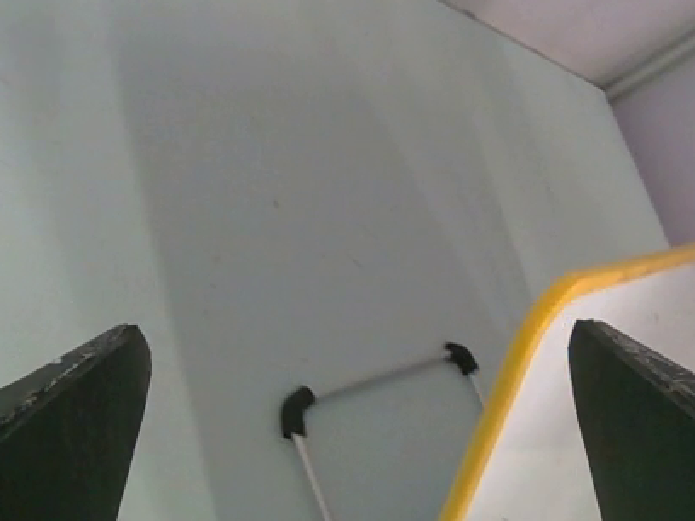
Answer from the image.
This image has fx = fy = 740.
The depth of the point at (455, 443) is 41.9 cm.
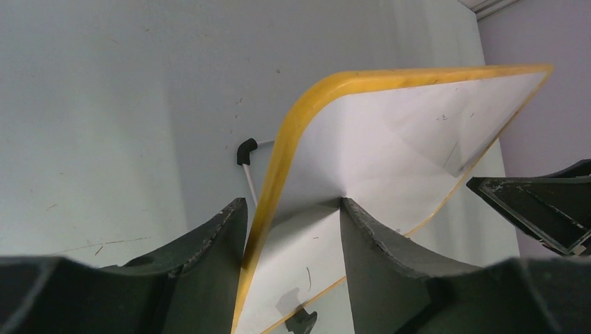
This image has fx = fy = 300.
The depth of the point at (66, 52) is 19.4 cm.
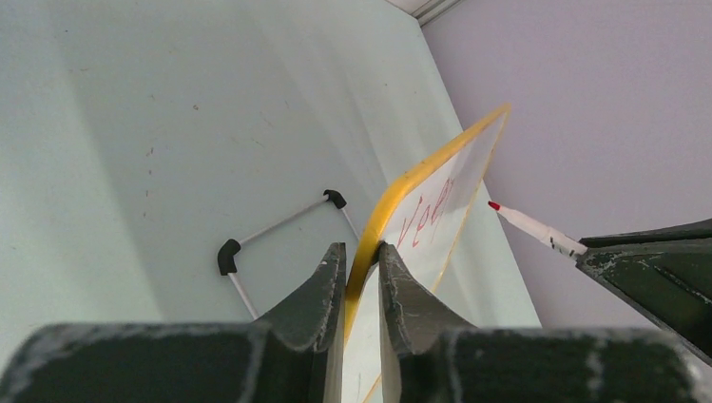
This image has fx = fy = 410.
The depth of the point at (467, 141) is 22.1 cm.
